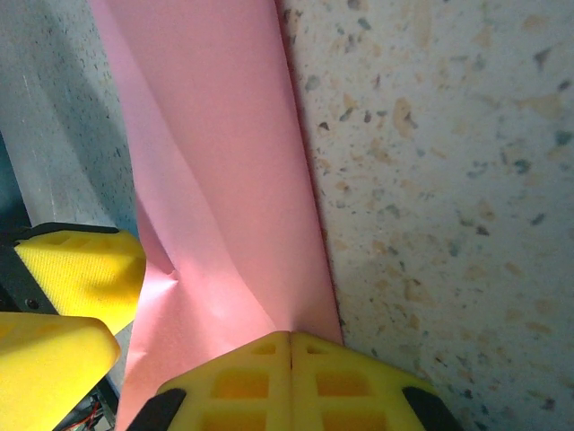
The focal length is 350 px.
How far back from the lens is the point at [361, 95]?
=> about 6 centimeters
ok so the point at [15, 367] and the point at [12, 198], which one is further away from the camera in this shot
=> the point at [12, 198]
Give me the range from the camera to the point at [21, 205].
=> about 58 centimeters
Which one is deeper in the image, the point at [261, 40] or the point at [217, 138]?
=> the point at [217, 138]
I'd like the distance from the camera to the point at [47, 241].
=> about 15 centimeters
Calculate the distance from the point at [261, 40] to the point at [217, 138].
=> about 3 centimeters
